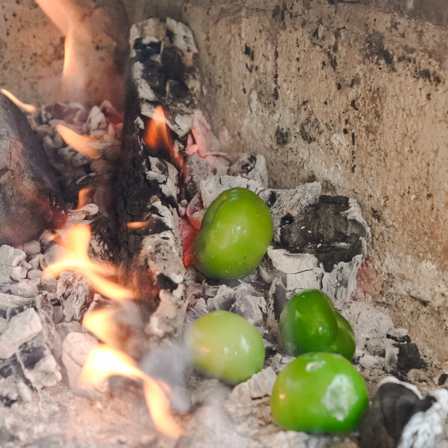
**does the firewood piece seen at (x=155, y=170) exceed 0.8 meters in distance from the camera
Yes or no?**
No

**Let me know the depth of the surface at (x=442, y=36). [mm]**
About 365 millimeters

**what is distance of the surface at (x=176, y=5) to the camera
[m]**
About 0.575 meters

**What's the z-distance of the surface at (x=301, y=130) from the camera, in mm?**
About 474 millimeters

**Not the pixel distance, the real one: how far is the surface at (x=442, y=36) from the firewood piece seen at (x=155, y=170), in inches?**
About 8.5 inches

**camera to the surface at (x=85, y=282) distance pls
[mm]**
About 407 millimeters

